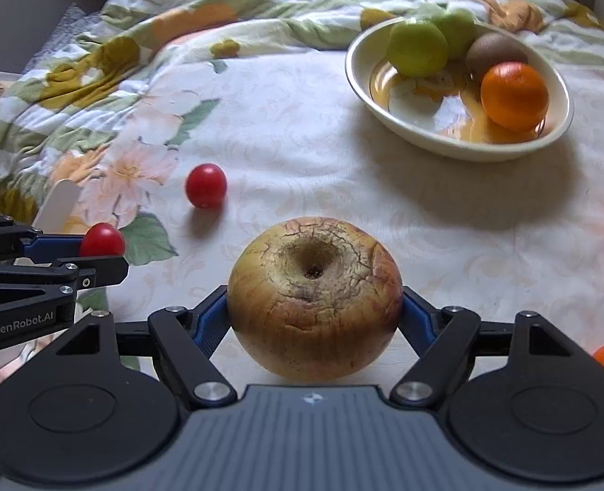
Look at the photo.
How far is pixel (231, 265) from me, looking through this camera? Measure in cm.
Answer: 21.4 centimetres from the camera.
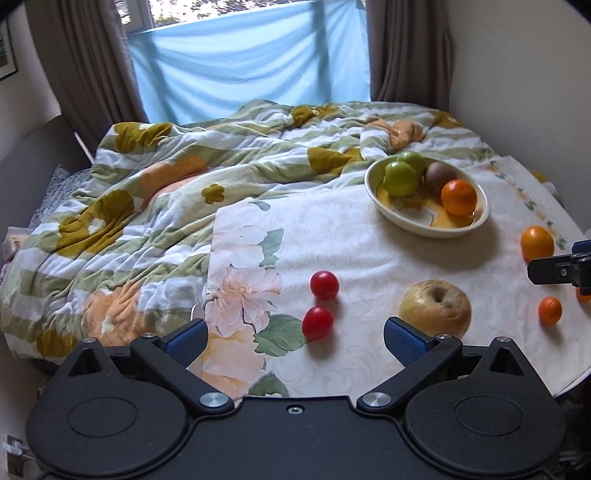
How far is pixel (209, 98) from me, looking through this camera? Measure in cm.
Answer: 127.0 centimetres from the camera.
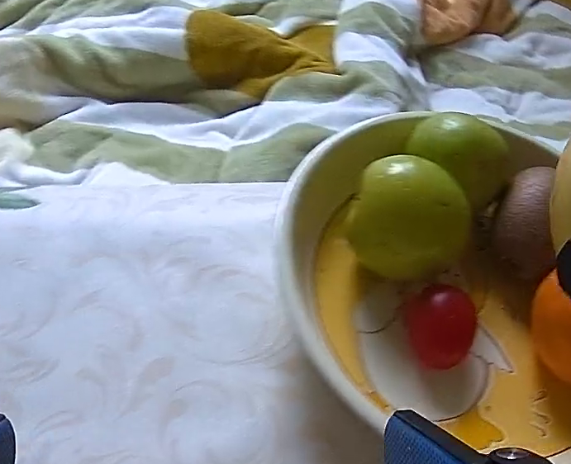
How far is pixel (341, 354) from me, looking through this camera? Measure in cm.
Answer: 24.0 centimetres from the camera.
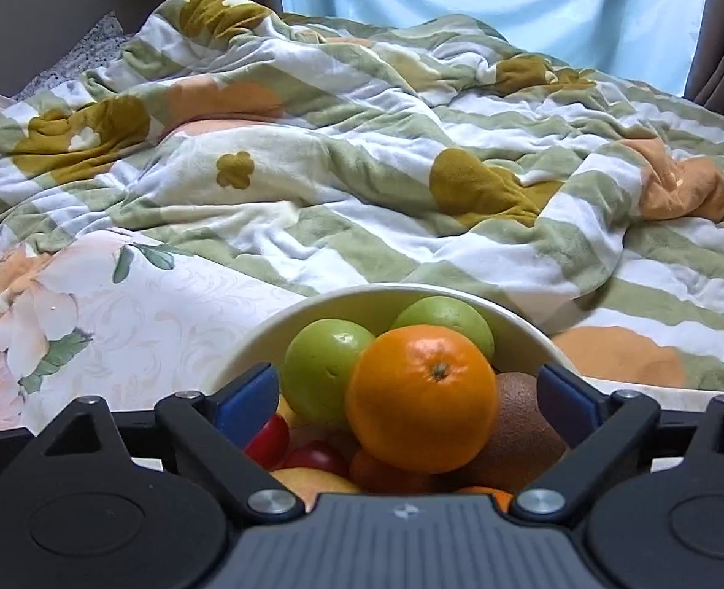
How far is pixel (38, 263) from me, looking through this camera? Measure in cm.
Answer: 60.9 centimetres from the camera.
